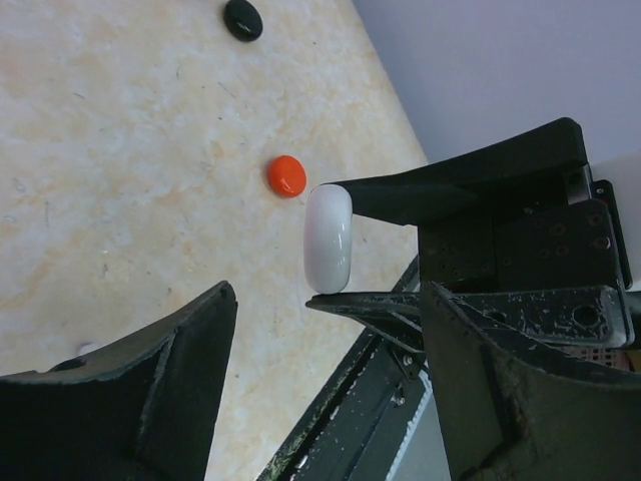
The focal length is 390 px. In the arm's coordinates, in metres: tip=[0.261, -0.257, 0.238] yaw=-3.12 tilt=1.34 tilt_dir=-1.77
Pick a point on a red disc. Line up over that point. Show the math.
Red disc: at (287, 175)
Where the gripper would land: (134, 344)
Offset right in the picture: about 0.123 m
Offset up in the picture: about 0.194 m
Picture right, in the arm's axes = (cos(yaw), sin(yaw)) = (cos(-3.12), sin(-3.12)) = (-1.000, -0.022)
Picture up, in the arm's axes = (-sin(yaw), cos(yaw)) = (0.022, -1.000)
Move = offset right * picture right + offset up * picture up = 0.123 * (-1.000, -0.022) + 0.194 * (0.022, -1.000) = (-0.119, -0.197) m
Target = tip + move = (0.261, -0.257) + (-0.119, -0.197) = (0.142, -0.454) m
Length of the move = sqrt((-0.119)^2 + (-0.197)^2) = 0.230 m
Lined up before moving (within 0.02 m)? 0.230 >= 0.02, so no
